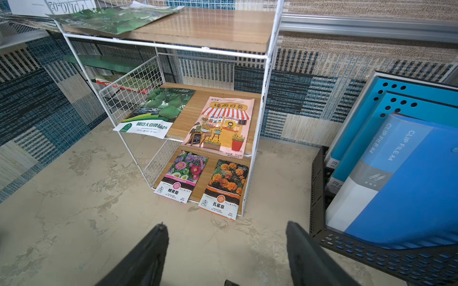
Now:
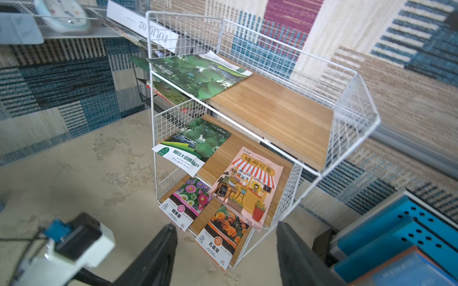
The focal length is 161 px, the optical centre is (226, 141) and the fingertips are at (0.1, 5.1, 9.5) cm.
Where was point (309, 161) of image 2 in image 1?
[251, 45]
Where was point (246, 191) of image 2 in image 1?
[221, 130]
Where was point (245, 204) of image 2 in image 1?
[222, 142]
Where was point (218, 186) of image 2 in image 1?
[191, 137]
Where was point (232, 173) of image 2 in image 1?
[203, 122]
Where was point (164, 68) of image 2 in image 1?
[73, 21]
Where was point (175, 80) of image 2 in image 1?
[87, 26]
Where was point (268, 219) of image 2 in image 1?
[249, 146]
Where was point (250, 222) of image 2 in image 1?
[230, 153]
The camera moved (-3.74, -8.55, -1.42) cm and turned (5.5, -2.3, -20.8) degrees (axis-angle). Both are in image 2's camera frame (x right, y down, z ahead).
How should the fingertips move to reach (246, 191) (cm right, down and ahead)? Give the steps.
Match in image 1: (221, 130)
Lens distortion: small, but non-square pixels can throw off triangulation
Estimated depth ≈ 33.2 cm
Right of the camera ≈ 4.2 cm
Down from the camera ≈ 9.6 cm
Offset = (right, down, depth) - fingertips = (4.2, 9.6, 33.2) - (0.1, 5.1, 9.5) = (4.1, 4.5, 23.7) cm
Between the fingers? no
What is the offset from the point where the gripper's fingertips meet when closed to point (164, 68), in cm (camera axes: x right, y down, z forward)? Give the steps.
Match in image 1: (73, 21)
Lens distortion: small
Without the rotation = (73, 21) rotated by (-5.5, 2.3, 20.8) degrees = (139, 7)
Shift in y = 7 - 68 = -61 px
Pixels from centre = 7 - 141 = -134 px
Depth = (focal length × move down - pixels from centre × move ahead) / shift = (161 × (-8.55) - (-134) × (-1.42)) / (-61) = (-1376.55 - 190.28) / (-61) = -1566.83 / (-61) = 25.7 cm
Right of the camera ≈ -9.9 cm
Down from the camera ≈ -10.9 cm
Offset = (right, down, depth) - fingertips = (-9.9, -10.9, 25.7) - (0.1, 5.1, 9.5) = (-10.0, -16.0, 16.2) cm
Between the fingers? no
